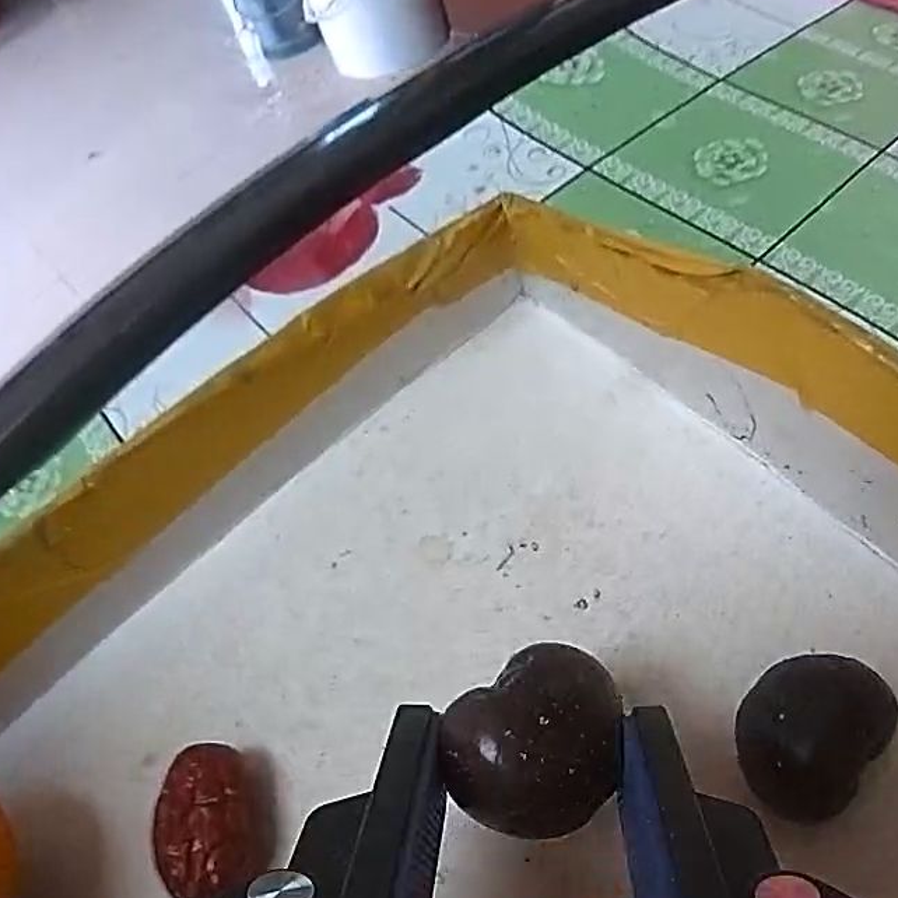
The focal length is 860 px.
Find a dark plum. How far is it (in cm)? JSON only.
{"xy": [533, 744], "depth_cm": 11.3}
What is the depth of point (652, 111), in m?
0.231
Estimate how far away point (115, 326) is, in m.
0.213
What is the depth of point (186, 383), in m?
0.205
